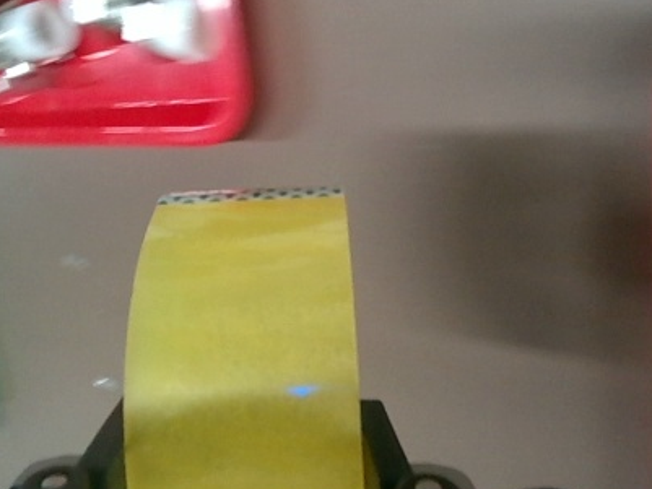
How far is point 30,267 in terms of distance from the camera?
62.3 cm

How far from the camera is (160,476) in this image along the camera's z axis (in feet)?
0.447

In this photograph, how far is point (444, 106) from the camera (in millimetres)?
333

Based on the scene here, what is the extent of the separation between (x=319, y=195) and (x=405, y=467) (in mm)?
71

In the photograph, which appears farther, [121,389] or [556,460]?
[121,389]

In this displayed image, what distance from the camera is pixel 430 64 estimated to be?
1.081 ft

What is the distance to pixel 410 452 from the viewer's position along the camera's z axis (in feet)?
1.418

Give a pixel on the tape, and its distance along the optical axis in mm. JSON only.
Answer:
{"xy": [244, 361], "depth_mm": 139}

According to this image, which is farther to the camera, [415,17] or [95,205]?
[95,205]

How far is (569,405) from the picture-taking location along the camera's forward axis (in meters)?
0.356

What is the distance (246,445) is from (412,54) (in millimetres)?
252

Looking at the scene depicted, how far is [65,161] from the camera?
533 millimetres

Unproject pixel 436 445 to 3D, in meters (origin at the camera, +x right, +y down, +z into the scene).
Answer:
(0.071, 0.129, 0.418)

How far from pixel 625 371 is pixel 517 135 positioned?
5.24 inches

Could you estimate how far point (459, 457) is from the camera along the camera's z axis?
41.1 centimetres

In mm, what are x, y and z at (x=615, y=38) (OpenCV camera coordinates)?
(129, -92, 279)

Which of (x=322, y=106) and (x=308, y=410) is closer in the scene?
(x=308, y=410)

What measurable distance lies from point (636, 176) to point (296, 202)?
0.200 metres
